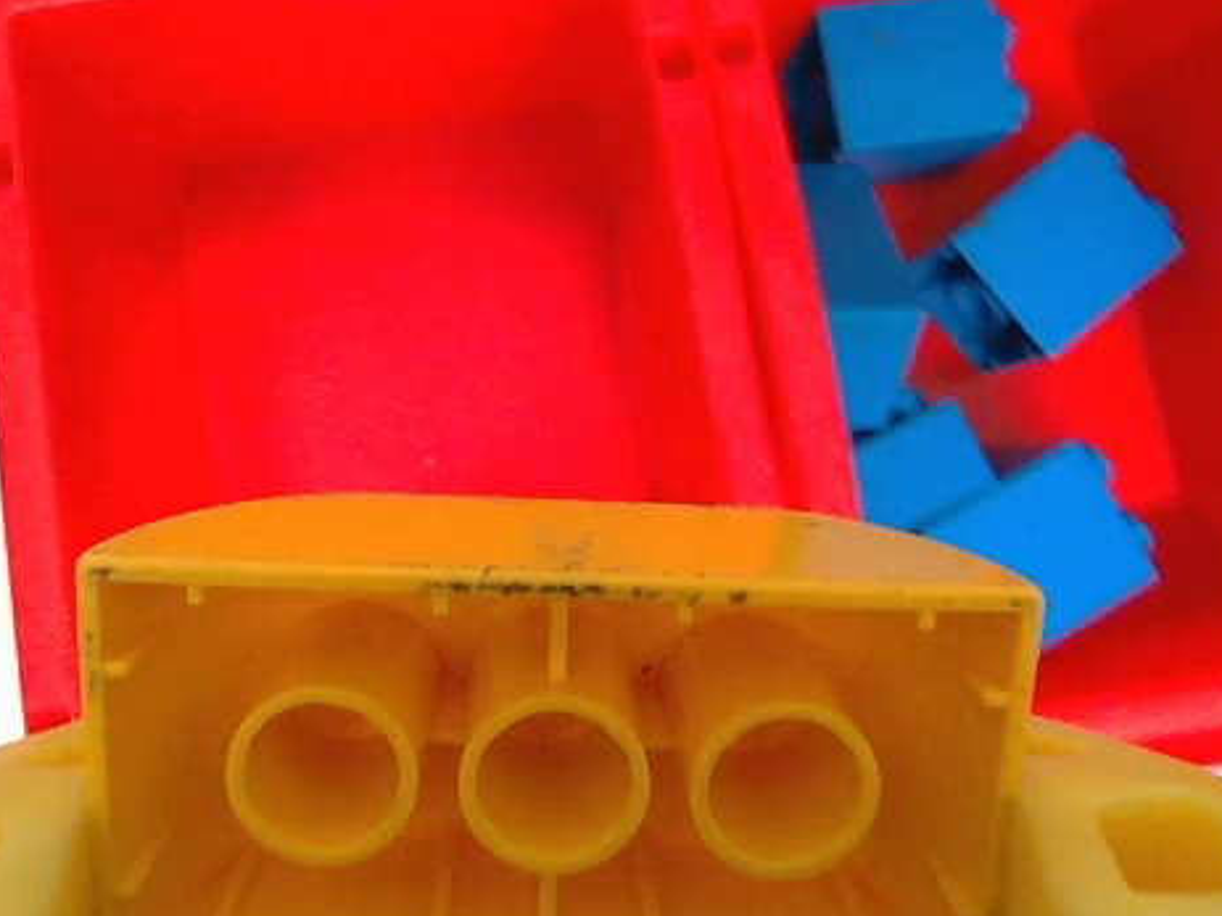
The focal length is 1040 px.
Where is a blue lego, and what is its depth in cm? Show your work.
Pixel: (1072, 241)
Endpoints: (996, 198), (1097, 324)
Apparent size = √((1097 - 996)² + (324 - 198)²) = 161 px
Actual size ≈ 3.3 cm
Distance from the camera = focal length × actual size / apparent size = 1040 × 3.3 / 161 = 21.3 cm
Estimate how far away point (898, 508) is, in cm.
21.0
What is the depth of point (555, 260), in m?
0.25
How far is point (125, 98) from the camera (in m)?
0.20
